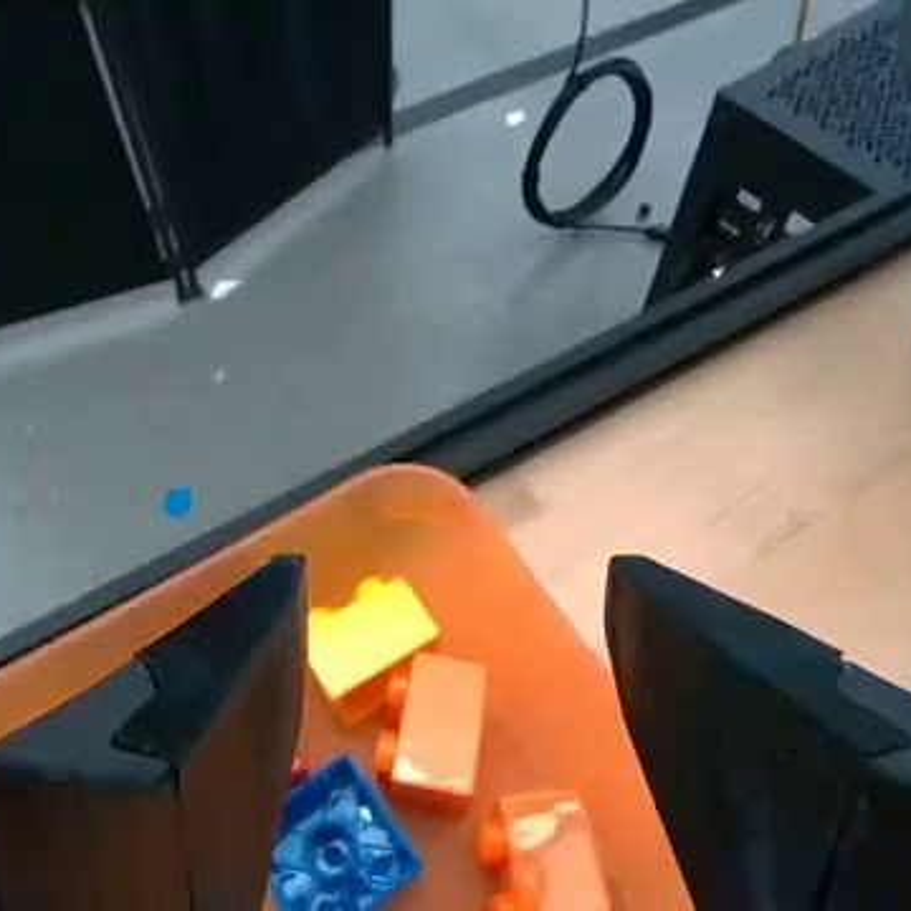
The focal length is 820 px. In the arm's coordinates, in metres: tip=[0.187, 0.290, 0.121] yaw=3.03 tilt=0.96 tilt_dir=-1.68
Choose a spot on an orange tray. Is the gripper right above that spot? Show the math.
Orange tray: pixel (423, 517)
Spot straight below the gripper: (430, 783)
Error right in the picture ~ 0.000 m
Error up in the picture ~ 0.056 m
Picture right, in the arm's axes = (cos(yaw), sin(yaw)) = (cos(3.03), sin(3.03)) = (-0.994, 0.111)
Picture up, in the arm's axes = (-sin(yaw), cos(yaw)) = (-0.111, -0.994)
Move = error right * picture right + error up * picture up = 0.000 * (-0.994, 0.111) + 0.056 * (-0.111, -0.994) = (-0.006, -0.056) m
Target = tip + move = (0.187, 0.290) + (-0.006, -0.056) = (0.181, 0.234) m
Length of the move = sqrt((-0.006)**2 + (-0.056)**2) = 0.056 m
Lined up (within 0.02 m)? 0.056 >= 0.02, so no
